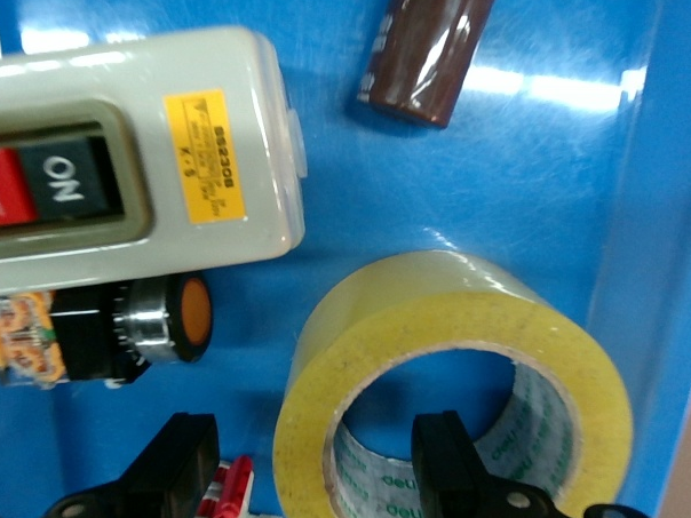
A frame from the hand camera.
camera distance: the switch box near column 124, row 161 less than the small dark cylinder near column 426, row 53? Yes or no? yes
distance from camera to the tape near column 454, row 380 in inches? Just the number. 7.1
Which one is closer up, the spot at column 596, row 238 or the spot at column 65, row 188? spot at column 65, row 188
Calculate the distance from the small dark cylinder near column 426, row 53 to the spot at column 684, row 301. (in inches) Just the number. 4.5
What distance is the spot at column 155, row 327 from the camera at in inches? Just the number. 5.4
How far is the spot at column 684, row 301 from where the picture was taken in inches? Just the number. 5.7
